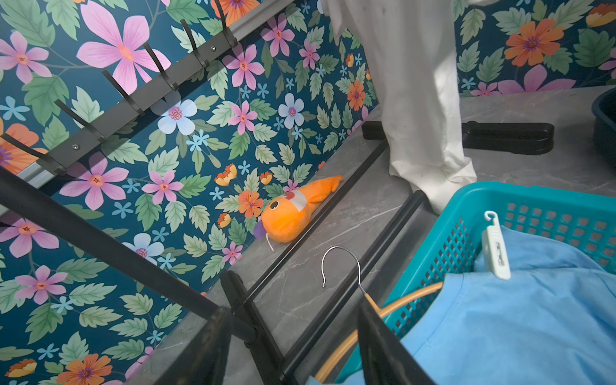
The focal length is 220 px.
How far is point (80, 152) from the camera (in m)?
0.36
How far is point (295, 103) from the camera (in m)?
0.61
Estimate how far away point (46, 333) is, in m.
0.41
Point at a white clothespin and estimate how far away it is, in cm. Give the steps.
Position in the image: (495, 248)
Opposite edges: (485, 211), (500, 278)
Size in the image = sqrt((500 - 485)^2 + (278 - 211)^2) = 69 px
Actual size ≈ 7.8 cm
Depth = focal length * actual size / size in the image = 220 * 7.8 / 69 = 24.9 cm
